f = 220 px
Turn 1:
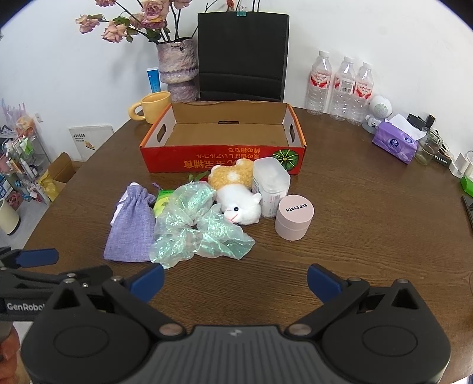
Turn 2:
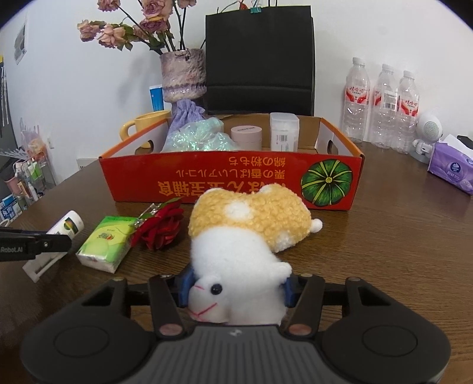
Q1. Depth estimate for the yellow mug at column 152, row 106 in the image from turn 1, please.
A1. Approx. 56.1cm

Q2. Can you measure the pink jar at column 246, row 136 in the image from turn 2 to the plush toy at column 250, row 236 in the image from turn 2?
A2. Approx. 26.4cm

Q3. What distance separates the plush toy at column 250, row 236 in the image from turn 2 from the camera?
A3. Approx. 13.0cm

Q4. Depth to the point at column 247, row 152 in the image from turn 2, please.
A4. Approx. 21.7cm

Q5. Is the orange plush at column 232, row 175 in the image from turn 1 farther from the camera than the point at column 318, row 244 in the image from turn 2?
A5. Yes

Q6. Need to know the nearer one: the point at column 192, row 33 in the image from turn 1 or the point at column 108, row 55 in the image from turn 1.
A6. The point at column 192, row 33 in the image from turn 1

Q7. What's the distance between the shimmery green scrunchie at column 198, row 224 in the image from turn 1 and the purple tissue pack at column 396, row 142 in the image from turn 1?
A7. Approx. 58.5cm

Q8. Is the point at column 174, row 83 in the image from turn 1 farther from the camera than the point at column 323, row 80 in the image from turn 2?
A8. Yes

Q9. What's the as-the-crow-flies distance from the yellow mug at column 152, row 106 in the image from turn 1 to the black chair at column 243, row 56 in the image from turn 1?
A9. Approx. 29.7cm

